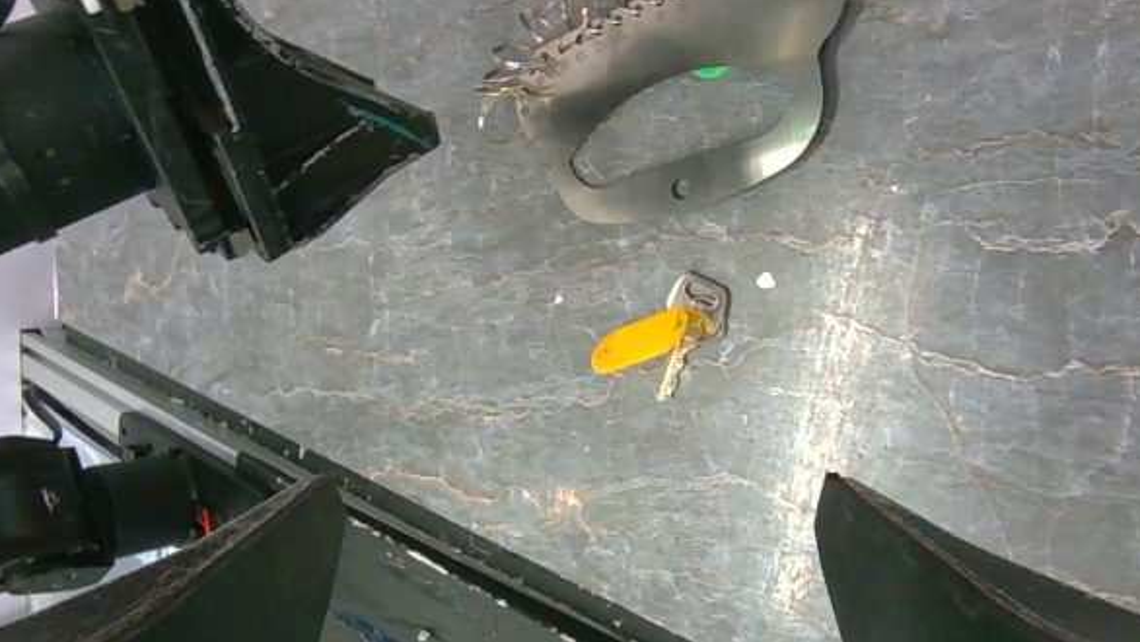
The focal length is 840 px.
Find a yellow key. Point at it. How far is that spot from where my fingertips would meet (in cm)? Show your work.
Where the fingertips would meet: pixel (576, 498), depth ~ 14.9 cm
Yellow key: pixel (650, 337), depth ~ 32.9 cm
Forward = object depth - fingertip depth = 32.9 - 14.9 = 18.0 cm
Right of the fingertips ~ 2.7 cm
Down from the fingertips ~ -4.2 cm
Distance = sqrt(forward**2 + right**2 + down**2) = sqrt(18.0**2 + 2.7**2 + (-4.2)**2) = 18.7 cm
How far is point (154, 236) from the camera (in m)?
0.584
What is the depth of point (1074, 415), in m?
0.252
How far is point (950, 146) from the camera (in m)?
0.264
